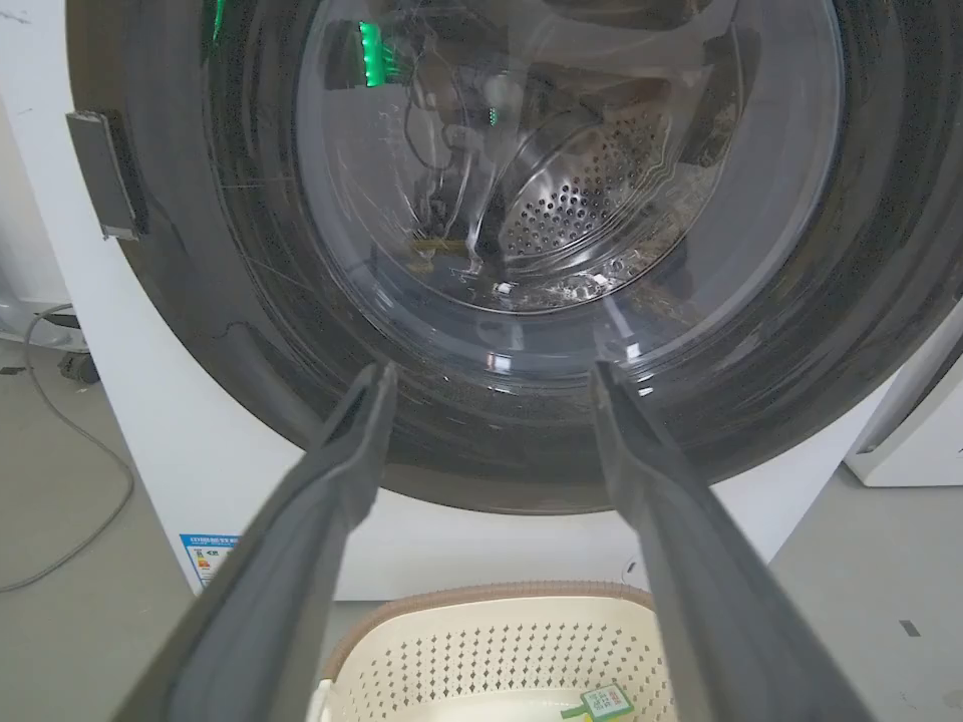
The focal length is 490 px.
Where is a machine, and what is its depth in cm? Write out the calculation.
Location: (495, 194)
Opposite edges: (73, 299), (957, 299)
Apparent size = 957 - 73 = 884 px
Physical size: about 54.4 cm
Distance from the camera = focal length * physical size / apparent size = 490 * 54.4 / 884 = 30.2 cm
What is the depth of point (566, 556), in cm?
47.9
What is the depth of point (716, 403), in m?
0.34
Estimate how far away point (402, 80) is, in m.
0.28
